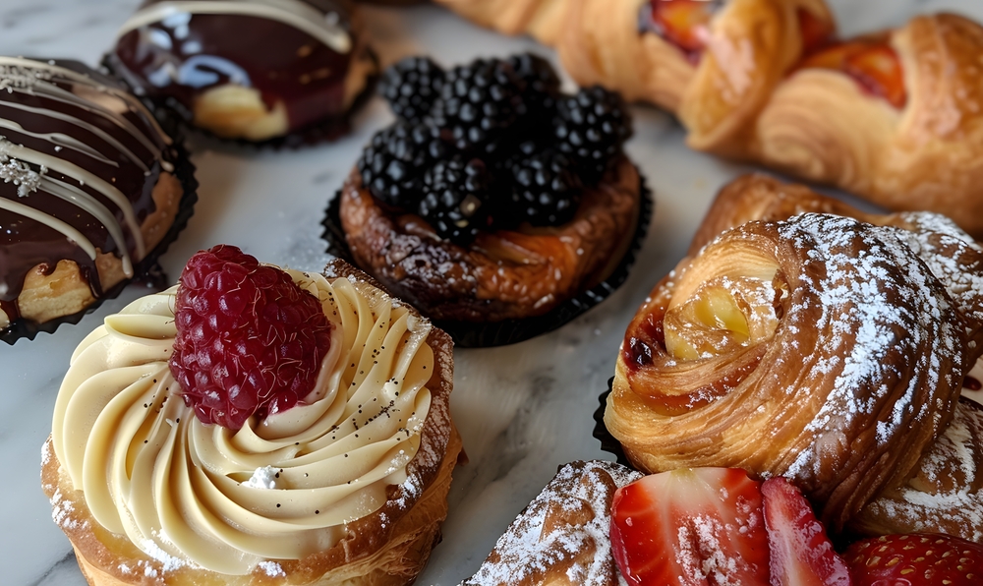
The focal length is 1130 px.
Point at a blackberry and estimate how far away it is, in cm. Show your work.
Position in the image: (592, 130)
Endpoints: (588, 184), (595, 86)
Span in pixels = √((595 − 588)² + (184 − 86)²) = 98 px
Actual span ≈ 2.1 cm
Distance = focal length × actual span / span in pixels = 1130 × 2.1 / 98 = 24.2 cm
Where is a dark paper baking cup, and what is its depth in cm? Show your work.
Position in the image: (528, 323)
Endpoints: (327, 250), (616, 288)
Span in pixels = √((616 − 327)² + (288 − 250)²) = 291 px
Actual span ≈ 6.4 cm
Distance = focal length × actual span / span in pixels = 1130 × 6.4 / 291 = 24.9 cm
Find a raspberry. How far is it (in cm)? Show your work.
Position in the image: (244, 337)
Endpoints: (224, 245), (260, 414)
Span in pixels = √((260 − 224)² + (414 − 245)²) = 173 px
Actual span ≈ 2.9 cm
Distance = focal length × actual span / span in pixels = 1130 × 2.9 / 173 = 18.9 cm
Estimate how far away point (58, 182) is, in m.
0.228
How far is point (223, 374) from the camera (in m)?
0.189
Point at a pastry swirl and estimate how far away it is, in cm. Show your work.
Position in the image: (263, 459)
Endpoints: (54, 459), (452, 430)
Span in pixels = √((452 − 54)² + (459 − 430)²) = 399 px
Actual span ≈ 6.9 cm
Distance = focal length × actual span / span in pixels = 1130 × 6.9 / 399 = 19.5 cm
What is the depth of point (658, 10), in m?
0.278
